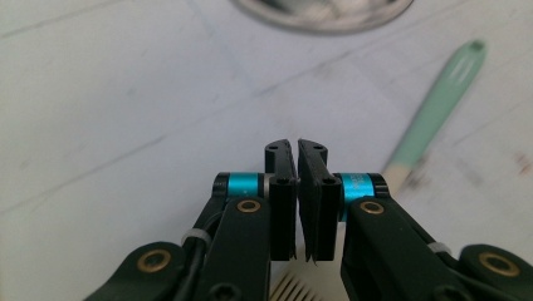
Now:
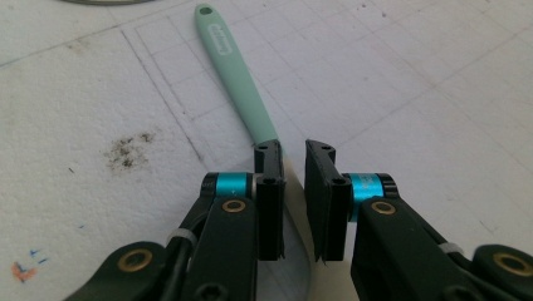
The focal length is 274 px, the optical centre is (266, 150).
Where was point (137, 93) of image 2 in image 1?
[397, 117]
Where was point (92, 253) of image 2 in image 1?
hidden
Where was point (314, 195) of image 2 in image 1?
on the gripper
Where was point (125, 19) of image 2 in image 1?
[354, 45]
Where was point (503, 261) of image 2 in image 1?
on the gripper
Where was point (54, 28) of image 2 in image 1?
[295, 55]
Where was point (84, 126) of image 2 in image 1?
[363, 148]
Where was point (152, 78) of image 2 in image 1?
[405, 102]
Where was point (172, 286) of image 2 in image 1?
on the gripper
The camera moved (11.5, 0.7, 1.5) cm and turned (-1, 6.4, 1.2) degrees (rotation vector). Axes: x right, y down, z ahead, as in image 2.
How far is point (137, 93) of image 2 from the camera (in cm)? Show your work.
Match in image 1: (397, 117)
Lens distortion: small
With the camera's turn undone = (397, 117) rotated by (1, -6.4, -1.2) degrees = (361, 111)
Parallax in x = 361 - 137 = 224 px
Pixels from centre = 361 - 266 = 95 px
Depth = (focal length · move right - pixels from centre · move ahead) / parallax = (274 · 11.5 - 95 · 1.5) / 224 = (3151 - 142.5) / 224 = 3008.5 / 224 = 13.4 cm
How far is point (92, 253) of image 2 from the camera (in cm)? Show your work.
Match in image 1: hidden, so can't triangulate
Estimated depth ≈ 10.0 cm
